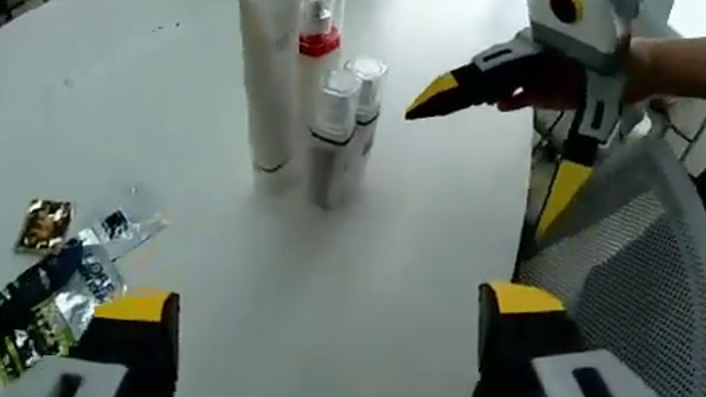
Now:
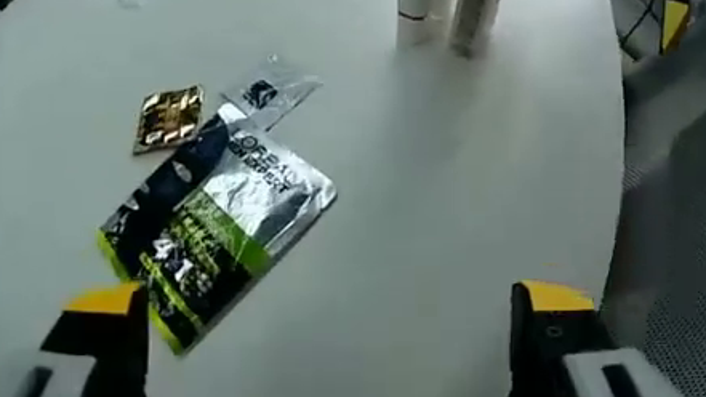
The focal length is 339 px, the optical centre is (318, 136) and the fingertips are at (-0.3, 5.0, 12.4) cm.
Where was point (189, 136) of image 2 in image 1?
[55, 248]
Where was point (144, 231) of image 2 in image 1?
[10, 320]
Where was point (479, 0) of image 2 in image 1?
[329, 159]
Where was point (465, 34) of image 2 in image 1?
[318, 189]
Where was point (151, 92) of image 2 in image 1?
[37, 197]
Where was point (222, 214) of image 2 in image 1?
[64, 324]
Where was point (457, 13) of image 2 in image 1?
[310, 167]
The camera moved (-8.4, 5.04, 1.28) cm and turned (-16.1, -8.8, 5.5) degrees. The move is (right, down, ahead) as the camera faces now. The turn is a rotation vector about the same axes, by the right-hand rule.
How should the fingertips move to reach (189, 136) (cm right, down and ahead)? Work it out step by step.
Same point in image 1: (55, 248)
Lens distortion: too large to triangulate
Depth by eye ~ 26.3 cm
Right of the camera ~ -10.6 cm
Down from the camera ~ 0.0 cm
From the fingertips = (right, down, depth) - fingertips = (-10.6, 0.0, 26.3) - (-0.3, 5.0, 12.4) = (-10.3, -5.0, 13.9) cm
Would closing now pinch that exact spot? no
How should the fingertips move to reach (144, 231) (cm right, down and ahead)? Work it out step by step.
Same point in image 1: (10, 320)
Lens distortion: too large to triangulate
Depth by eye ~ 22.0 cm
Right of the camera ~ -12.9 cm
Down from the camera ~ 7.0 cm
From the fingertips = (right, down, depth) - fingertips = (-12.9, 7.0, 22.0) - (-0.3, 5.0, 12.4) = (-12.6, 2.0, 9.6) cm
Would closing now pinch that exact spot? no
